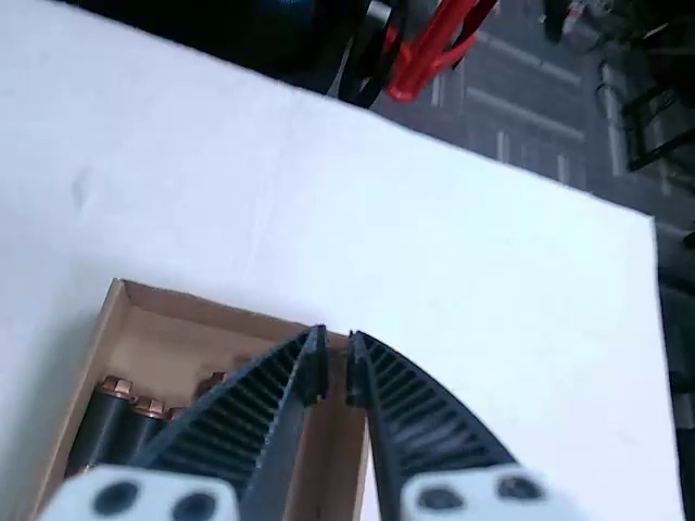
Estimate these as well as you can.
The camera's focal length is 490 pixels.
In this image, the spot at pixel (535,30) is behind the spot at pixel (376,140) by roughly 56.0 in.
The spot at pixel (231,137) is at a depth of 13.7 in.
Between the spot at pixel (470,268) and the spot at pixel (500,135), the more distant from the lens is the spot at pixel (500,135).
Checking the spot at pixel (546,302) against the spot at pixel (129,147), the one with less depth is the spot at pixel (129,147).
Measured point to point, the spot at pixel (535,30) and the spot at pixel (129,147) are 73.9 in apart.
